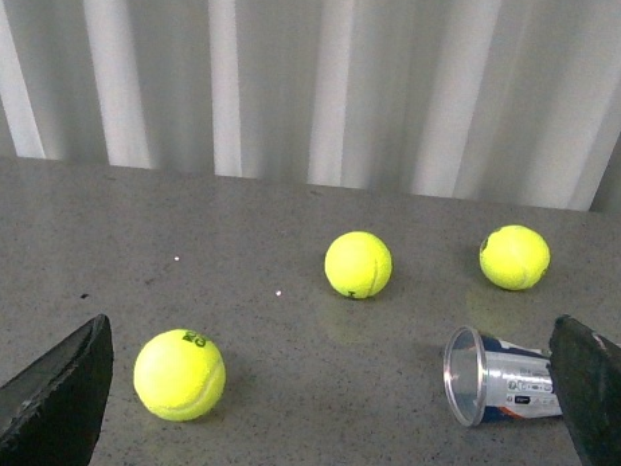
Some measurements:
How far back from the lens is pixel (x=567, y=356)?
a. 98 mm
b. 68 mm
a
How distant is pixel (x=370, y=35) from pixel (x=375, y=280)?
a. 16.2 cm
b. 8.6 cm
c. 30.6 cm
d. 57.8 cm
c
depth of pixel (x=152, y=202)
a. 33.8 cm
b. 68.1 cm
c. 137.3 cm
b
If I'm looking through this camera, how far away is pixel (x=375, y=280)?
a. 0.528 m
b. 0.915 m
a
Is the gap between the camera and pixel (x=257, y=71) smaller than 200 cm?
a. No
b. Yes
b
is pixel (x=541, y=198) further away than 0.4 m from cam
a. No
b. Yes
b
